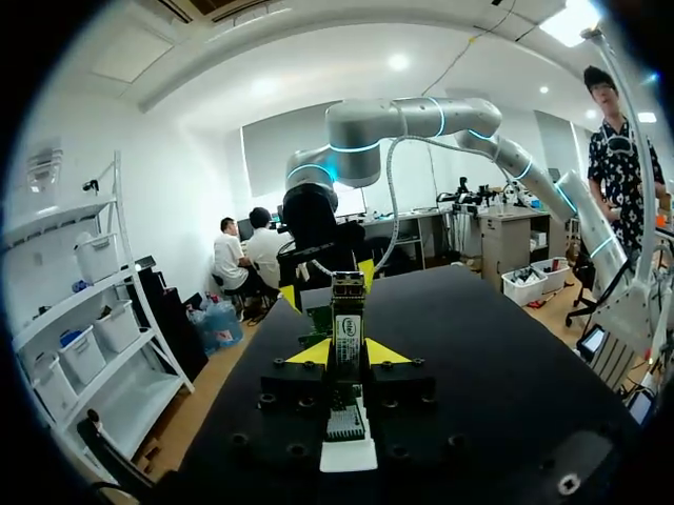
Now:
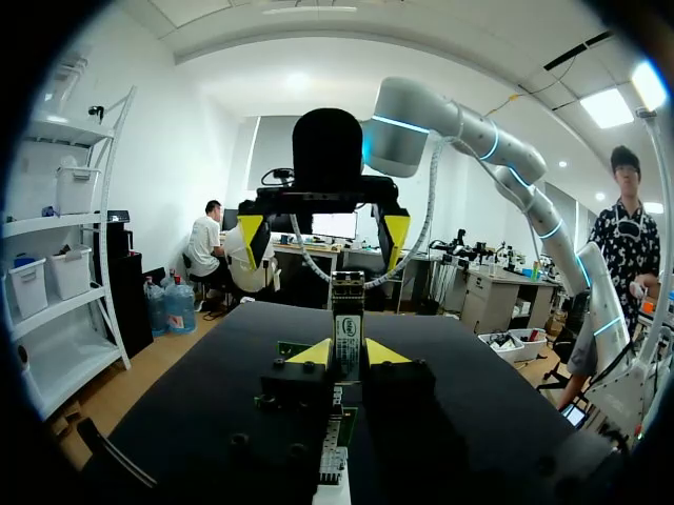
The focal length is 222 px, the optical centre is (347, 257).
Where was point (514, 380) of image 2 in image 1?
[509, 309]
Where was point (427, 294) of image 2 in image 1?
[446, 246]
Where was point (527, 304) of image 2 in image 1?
[542, 235]
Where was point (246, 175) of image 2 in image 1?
[248, 183]
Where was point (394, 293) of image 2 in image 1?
[417, 252]
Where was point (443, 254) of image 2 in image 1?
[452, 204]
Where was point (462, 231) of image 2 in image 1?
[463, 179]
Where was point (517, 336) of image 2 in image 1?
[540, 268]
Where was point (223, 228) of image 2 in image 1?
[242, 239]
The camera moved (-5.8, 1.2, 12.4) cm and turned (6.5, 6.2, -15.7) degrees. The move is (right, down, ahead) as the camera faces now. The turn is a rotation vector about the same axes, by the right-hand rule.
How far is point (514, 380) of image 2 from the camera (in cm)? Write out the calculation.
Match in image 1: (509, 309)
Lens distortion: too large to triangulate
Depth by eye ≈ 30.8 cm
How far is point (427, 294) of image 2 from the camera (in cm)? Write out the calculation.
Match in image 1: (446, 246)
Lens distortion: too large to triangulate
Depth by eye ≈ 269.4 cm
